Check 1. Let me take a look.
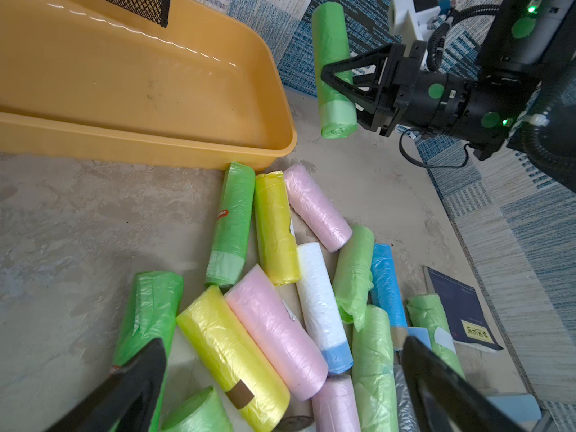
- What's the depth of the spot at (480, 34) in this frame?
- approx. 54.5 cm
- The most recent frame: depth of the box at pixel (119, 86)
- approx. 30.3 cm
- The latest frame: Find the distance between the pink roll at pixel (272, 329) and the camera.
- approx. 24.7 cm
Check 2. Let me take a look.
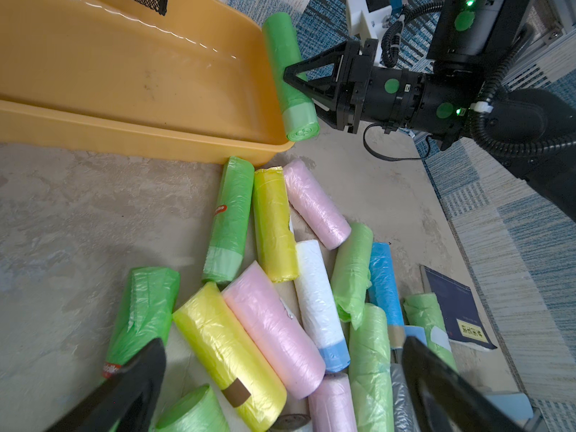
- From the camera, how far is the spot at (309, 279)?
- approx. 30.1 cm
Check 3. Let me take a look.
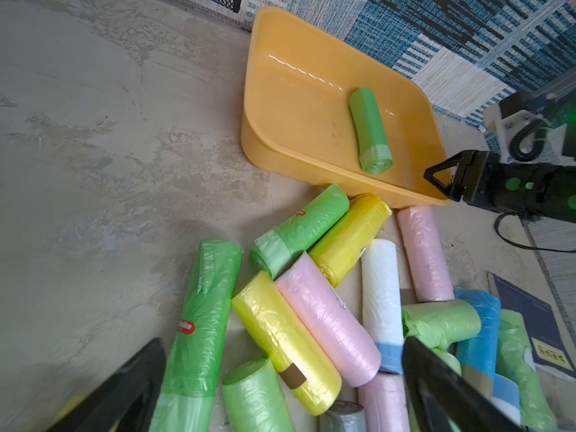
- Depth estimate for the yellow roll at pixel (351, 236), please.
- approx. 29.2 cm
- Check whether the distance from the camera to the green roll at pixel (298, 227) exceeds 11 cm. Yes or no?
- yes
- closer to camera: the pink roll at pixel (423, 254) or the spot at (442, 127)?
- the pink roll at pixel (423, 254)
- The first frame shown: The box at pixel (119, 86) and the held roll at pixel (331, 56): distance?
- approx. 27.0 cm
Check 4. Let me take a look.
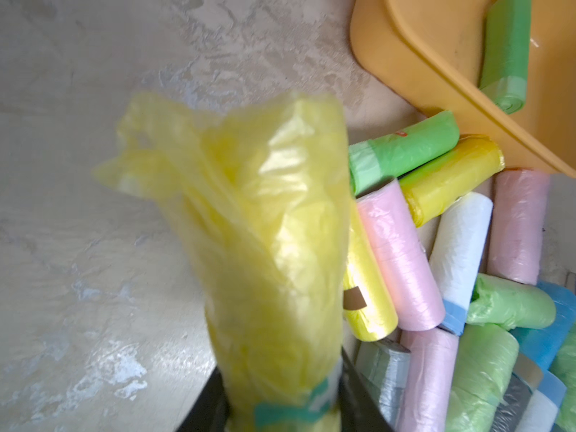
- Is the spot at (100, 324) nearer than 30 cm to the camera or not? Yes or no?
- yes
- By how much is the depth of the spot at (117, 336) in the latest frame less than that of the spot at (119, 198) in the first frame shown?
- 7.8 cm
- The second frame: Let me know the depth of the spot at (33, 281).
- approx. 19.0 cm
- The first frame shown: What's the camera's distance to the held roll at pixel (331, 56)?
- approx. 28.6 cm
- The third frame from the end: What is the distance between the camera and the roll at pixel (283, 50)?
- approx. 29.8 cm
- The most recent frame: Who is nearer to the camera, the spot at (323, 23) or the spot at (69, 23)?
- the spot at (69, 23)
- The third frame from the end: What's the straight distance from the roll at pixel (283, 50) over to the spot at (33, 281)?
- approx. 33.1 cm
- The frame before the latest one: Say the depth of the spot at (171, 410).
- approx. 17.3 cm
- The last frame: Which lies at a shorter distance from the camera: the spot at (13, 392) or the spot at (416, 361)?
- the spot at (13, 392)
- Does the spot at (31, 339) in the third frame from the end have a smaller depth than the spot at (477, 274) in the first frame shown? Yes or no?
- yes
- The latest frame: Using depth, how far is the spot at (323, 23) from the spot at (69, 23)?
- approx. 21.2 cm
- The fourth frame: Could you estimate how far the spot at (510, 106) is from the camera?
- approx. 29.9 cm
